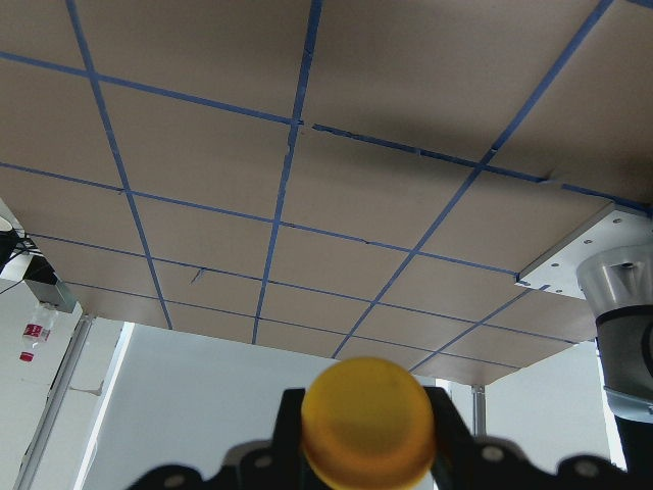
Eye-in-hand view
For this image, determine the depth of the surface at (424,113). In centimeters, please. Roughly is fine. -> 54cm
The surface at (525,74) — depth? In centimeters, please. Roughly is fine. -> 47cm
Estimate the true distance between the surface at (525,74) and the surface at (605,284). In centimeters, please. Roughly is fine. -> 39cm
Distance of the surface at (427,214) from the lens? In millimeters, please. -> 713mm
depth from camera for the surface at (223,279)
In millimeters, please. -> 1019mm
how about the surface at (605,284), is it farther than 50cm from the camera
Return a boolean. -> true
